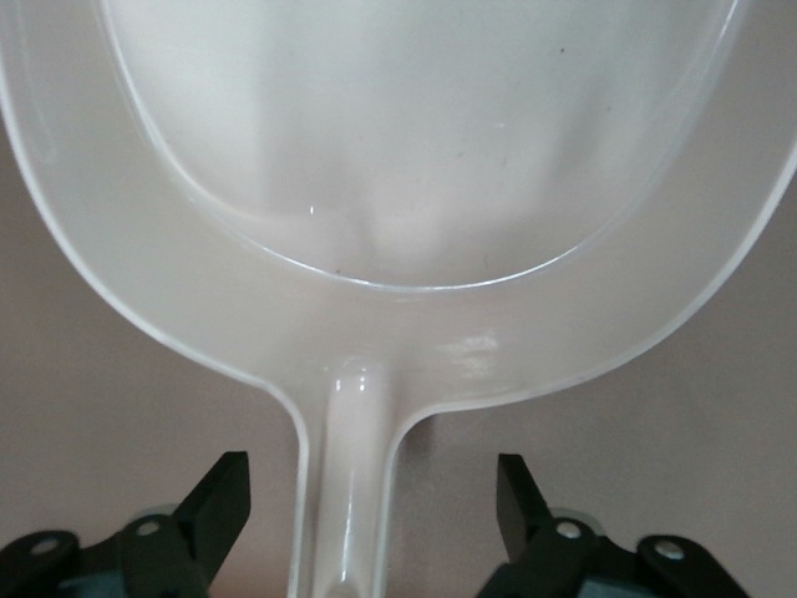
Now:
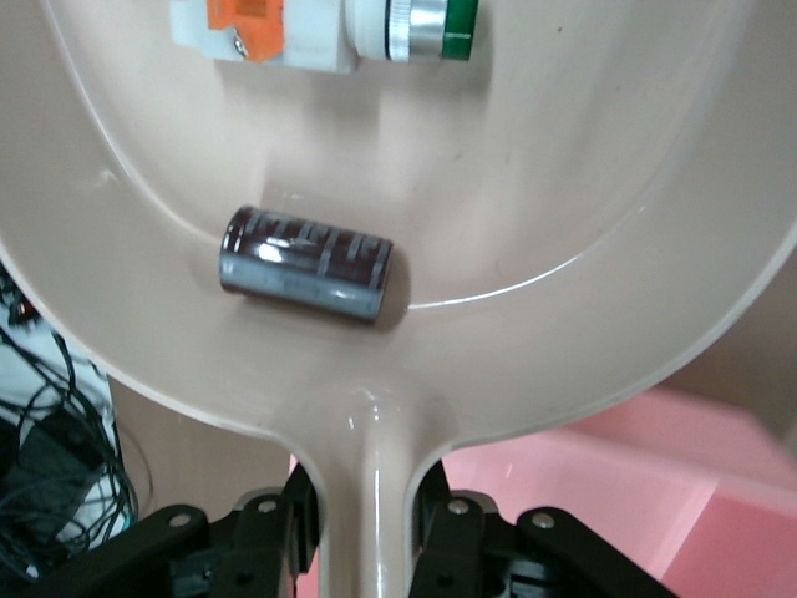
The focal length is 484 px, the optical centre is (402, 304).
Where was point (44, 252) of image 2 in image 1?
out of view
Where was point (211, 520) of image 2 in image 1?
on the gripper
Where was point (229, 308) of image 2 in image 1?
out of view
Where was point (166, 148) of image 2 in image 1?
out of view
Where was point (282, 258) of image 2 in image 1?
out of view
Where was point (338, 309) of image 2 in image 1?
out of view
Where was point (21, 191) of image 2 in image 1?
out of view
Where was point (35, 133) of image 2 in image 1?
out of view
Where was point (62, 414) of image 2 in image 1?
out of view
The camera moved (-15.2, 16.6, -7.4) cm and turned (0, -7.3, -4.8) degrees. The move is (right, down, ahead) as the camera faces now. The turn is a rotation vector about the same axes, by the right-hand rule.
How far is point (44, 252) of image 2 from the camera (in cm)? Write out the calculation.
In image 1: out of view, so can't triangulate
Depth ~ 12.3 cm
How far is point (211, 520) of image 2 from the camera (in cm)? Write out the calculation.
In image 1: it moves with the camera, so can't triangulate
Depth ~ 53.8 cm
